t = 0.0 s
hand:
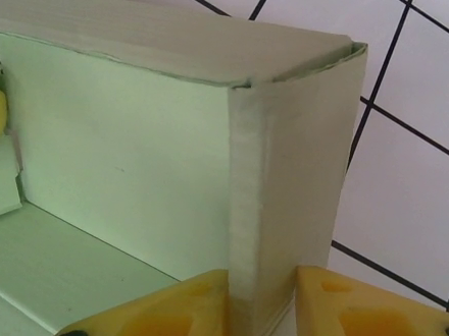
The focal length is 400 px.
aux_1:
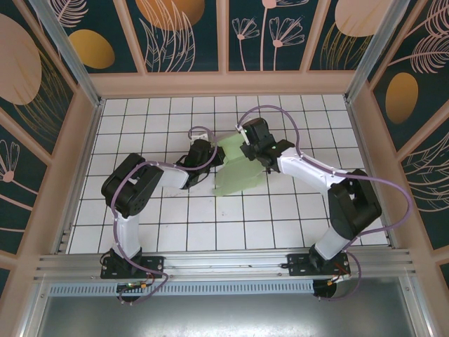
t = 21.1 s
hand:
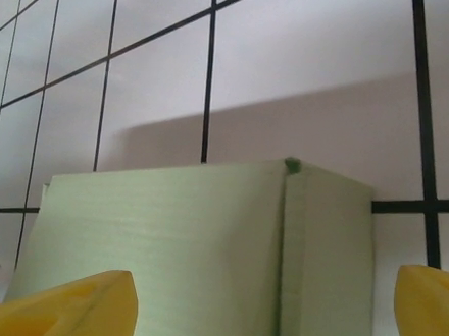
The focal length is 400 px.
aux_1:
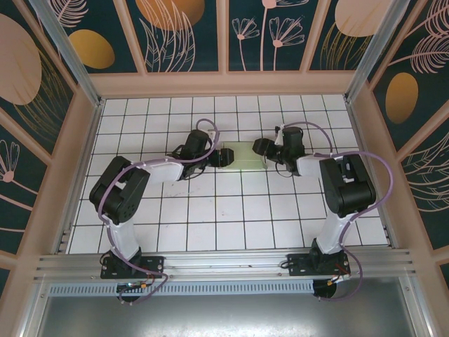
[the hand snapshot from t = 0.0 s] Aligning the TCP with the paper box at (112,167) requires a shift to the left.
